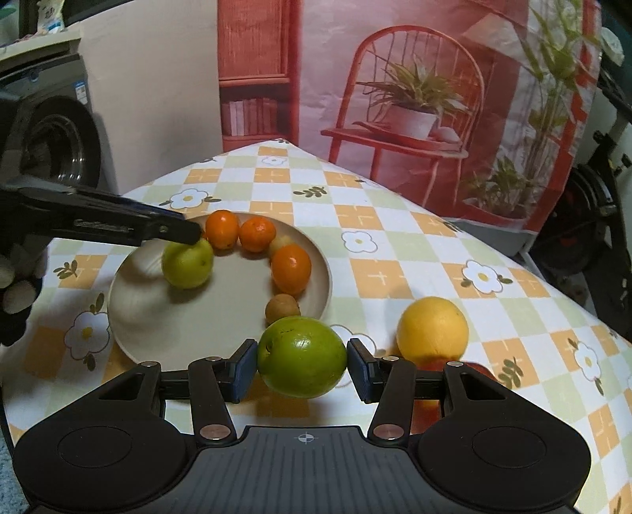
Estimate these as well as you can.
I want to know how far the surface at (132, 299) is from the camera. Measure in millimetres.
234 mm
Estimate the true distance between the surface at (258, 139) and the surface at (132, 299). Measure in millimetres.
635 mm
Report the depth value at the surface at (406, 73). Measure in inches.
23.6 in
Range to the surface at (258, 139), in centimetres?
73.3 cm
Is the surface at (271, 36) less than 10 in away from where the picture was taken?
no
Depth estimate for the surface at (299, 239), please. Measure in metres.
0.283 m
